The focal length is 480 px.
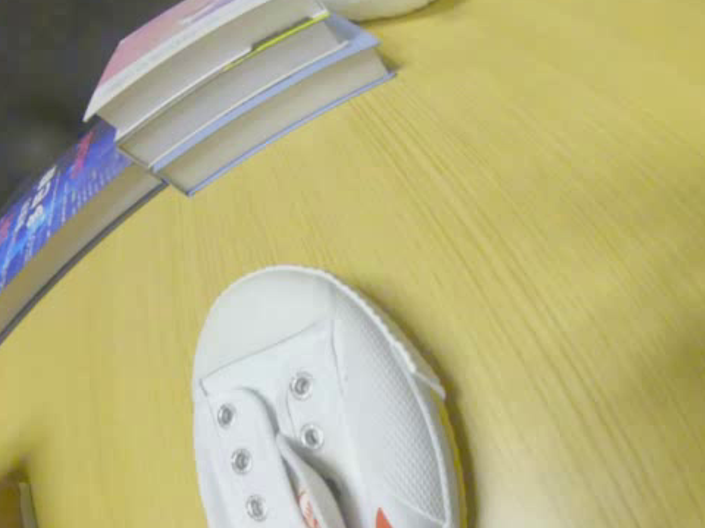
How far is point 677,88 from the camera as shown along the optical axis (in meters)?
0.211

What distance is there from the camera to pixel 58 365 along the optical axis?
296 millimetres

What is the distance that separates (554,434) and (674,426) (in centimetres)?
4.1

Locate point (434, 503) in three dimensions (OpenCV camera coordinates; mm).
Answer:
(21, 71, 110)

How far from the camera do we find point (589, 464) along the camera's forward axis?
0.404ft

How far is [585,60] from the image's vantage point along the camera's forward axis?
25.2cm

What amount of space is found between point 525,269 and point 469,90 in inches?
6.05

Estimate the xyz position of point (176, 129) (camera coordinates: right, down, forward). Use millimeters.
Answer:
(-116, -109, 300)

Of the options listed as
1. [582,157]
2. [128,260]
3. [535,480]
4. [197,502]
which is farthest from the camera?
[128,260]

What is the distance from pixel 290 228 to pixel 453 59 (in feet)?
0.583

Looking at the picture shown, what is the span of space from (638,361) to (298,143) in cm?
24.6

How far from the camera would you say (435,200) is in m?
0.223

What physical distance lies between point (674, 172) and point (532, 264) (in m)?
0.089

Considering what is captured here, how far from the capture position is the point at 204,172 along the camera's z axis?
322 mm

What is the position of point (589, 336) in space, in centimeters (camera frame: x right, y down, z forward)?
(8.2, 2.5, 15.1)

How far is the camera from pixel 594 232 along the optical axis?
17.7 cm

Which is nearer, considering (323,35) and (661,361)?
(661,361)

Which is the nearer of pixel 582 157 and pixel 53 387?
pixel 582 157

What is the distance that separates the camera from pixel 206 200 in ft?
1.030

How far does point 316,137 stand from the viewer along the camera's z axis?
30.1 cm

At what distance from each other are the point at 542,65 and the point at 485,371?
227mm

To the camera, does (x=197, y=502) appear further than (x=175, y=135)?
No

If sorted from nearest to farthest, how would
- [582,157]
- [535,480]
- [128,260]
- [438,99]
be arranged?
[535,480] → [582,157] → [438,99] → [128,260]
